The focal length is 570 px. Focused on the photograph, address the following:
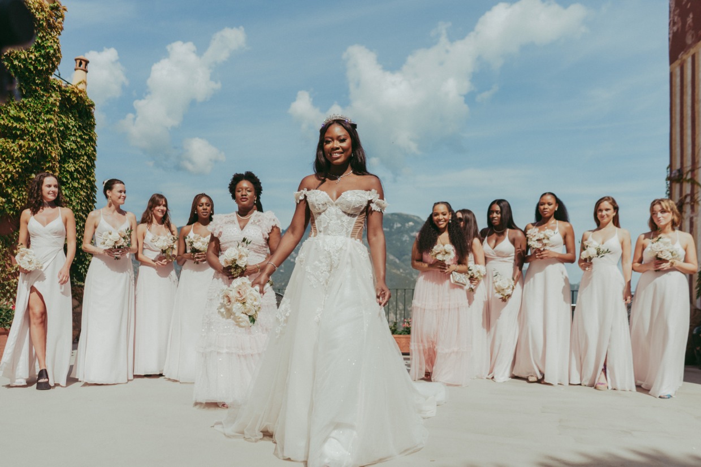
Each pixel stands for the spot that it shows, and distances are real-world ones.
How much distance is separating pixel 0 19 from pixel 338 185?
3352mm

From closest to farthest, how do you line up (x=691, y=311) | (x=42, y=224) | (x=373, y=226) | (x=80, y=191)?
(x=373, y=226)
(x=42, y=224)
(x=691, y=311)
(x=80, y=191)

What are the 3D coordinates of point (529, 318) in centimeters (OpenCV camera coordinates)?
(262, 125, 835)

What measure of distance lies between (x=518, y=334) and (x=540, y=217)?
182 centimetres

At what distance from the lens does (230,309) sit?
4684 mm

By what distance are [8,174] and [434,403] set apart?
11.5 m

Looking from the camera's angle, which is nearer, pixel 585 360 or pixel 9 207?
pixel 585 360

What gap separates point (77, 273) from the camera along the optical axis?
14016 millimetres

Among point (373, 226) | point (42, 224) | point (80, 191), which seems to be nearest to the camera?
point (373, 226)

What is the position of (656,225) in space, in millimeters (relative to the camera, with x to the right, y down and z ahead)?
(4310, -107, 8023)

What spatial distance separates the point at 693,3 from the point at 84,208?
49.1 feet

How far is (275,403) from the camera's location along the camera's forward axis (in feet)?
15.1

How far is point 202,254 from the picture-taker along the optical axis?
7.86 meters

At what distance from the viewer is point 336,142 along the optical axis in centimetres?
462

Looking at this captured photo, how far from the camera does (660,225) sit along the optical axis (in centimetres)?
786

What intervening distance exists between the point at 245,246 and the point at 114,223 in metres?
2.48

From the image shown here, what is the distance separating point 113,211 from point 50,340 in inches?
74.7

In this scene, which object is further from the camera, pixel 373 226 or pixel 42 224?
pixel 42 224

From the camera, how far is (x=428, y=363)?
823 cm

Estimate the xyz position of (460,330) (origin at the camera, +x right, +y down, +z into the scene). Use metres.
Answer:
(1.55, 1.37, 8.05)

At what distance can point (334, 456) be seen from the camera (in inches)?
152

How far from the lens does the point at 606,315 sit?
26.0 feet

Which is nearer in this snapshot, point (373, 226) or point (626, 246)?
point (373, 226)
